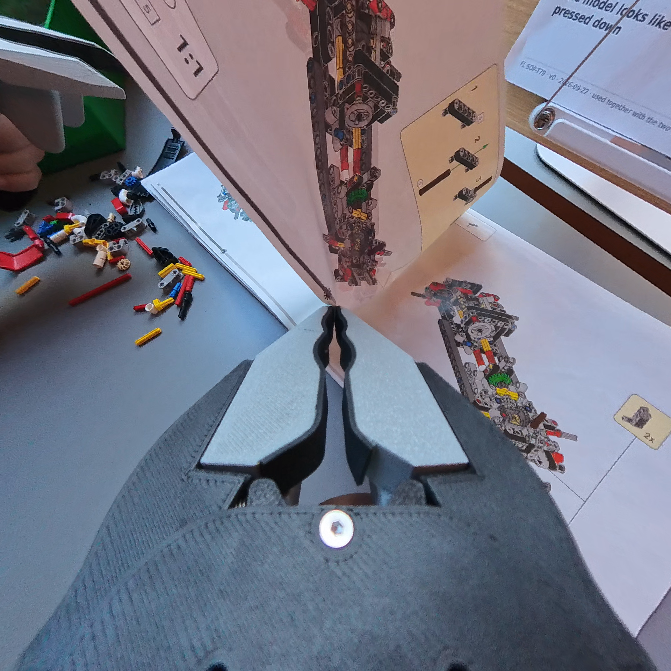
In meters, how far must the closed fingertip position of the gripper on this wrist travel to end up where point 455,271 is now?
0.134

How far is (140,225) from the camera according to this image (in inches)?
11.65

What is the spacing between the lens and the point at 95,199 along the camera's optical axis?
1.067 feet

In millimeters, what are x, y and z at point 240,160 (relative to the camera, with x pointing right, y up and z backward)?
(-32, 59, -96)

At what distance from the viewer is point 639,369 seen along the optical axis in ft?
0.625

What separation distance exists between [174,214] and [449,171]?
0.877ft

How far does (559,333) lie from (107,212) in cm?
45.5

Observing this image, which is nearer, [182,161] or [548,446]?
[548,446]

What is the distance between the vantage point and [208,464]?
6.4cm

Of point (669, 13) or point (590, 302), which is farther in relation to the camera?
point (590, 302)

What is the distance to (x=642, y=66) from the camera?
0.156 metres

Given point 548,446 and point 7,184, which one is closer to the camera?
point 548,446

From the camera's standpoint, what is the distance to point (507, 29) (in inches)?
7.52

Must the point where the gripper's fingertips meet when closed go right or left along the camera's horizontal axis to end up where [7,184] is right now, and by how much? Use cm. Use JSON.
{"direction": "left", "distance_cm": 27.0}

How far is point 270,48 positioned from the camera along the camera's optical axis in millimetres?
85

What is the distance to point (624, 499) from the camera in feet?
0.551

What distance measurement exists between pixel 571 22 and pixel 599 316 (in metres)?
0.185

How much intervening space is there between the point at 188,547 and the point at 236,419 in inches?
1.20

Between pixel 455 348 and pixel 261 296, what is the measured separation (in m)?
0.155

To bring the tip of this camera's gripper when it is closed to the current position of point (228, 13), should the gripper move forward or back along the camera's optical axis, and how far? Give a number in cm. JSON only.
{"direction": "back", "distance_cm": 7.6}

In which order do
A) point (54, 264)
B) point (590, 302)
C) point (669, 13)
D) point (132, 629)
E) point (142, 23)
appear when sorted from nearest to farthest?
point (132, 629) < point (142, 23) < point (669, 13) < point (590, 302) < point (54, 264)

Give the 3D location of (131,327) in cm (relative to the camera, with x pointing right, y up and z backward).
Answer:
(-18.8, 0.7, -25.9)

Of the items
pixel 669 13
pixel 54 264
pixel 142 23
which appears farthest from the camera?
pixel 54 264

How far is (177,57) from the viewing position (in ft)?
0.250

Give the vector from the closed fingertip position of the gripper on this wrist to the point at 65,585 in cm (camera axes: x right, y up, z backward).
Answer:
(-18.4, -18.5, -3.9)

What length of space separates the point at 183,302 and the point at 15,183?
0.162 m

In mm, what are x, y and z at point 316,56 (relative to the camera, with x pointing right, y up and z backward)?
(-6, 91, -92)
